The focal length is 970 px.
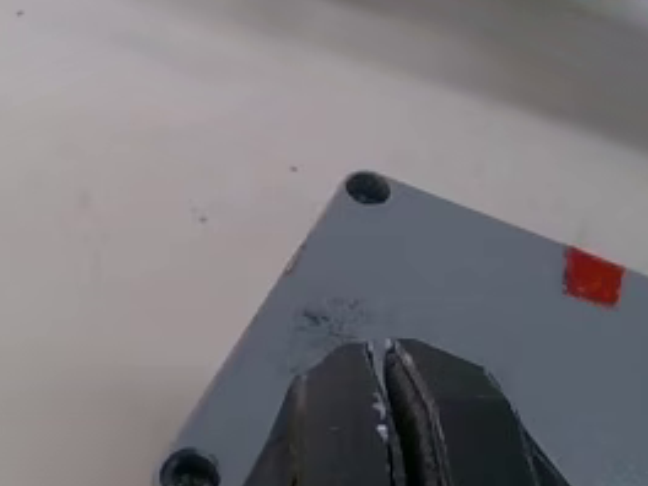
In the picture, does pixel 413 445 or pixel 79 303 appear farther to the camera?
pixel 79 303

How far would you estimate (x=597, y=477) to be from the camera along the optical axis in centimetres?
12.8

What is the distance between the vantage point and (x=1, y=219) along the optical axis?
0.706 ft

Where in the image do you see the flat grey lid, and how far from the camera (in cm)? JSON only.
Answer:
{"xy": [533, 374], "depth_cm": 13.8}

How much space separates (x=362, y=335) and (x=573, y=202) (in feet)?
0.403

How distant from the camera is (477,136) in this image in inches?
10.26

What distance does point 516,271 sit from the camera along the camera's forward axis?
0.512ft

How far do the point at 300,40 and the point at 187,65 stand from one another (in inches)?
1.35

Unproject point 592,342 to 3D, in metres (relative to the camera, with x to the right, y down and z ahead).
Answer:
(0.040, 0.015, 0.145)

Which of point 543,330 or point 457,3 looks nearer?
point 543,330

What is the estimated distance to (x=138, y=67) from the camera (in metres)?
0.259

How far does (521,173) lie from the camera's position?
253 mm

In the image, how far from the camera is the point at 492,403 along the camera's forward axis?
0.077m

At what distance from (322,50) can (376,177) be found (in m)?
0.118

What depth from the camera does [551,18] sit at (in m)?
0.305

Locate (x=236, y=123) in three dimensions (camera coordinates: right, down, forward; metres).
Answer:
(-0.023, -0.030, 0.249)

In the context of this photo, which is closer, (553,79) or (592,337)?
(592,337)

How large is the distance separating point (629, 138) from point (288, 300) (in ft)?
0.519
